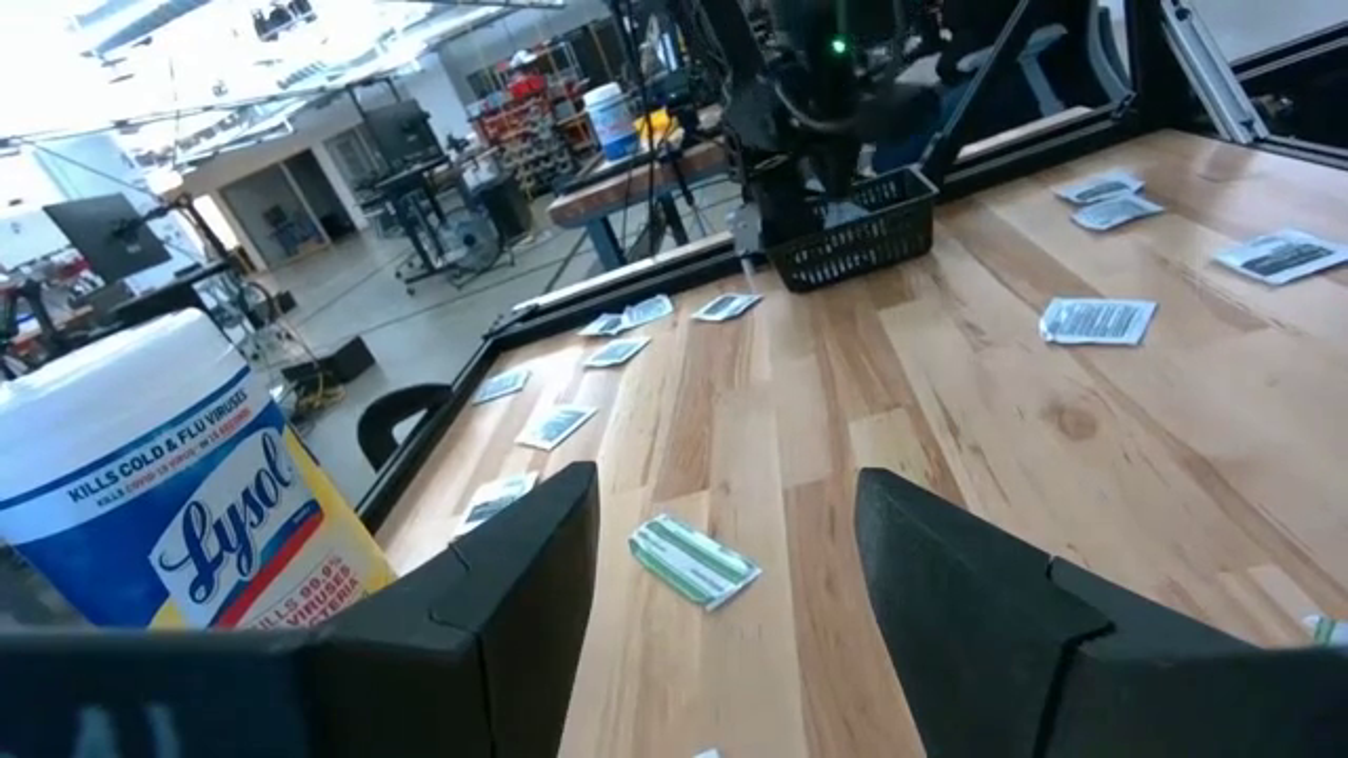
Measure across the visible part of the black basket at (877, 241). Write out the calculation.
Actual span ≈ 15.5 cm
Edges: (768, 259), (932, 205)
Span in the image = sqrt((932 - 768)^2 + (259 - 205)^2) = 173 px
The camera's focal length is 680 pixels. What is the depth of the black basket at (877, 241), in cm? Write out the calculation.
Distance = focal length * actual span / span in the image = 680 * 15.5 / 173 = 60.9 cm
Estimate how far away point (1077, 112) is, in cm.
80.9
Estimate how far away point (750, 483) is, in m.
0.411
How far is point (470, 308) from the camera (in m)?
3.876
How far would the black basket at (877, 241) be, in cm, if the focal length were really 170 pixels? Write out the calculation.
Distance = focal length * actual span / span in the image = 170 * 15.5 / 173 = 15.2 cm
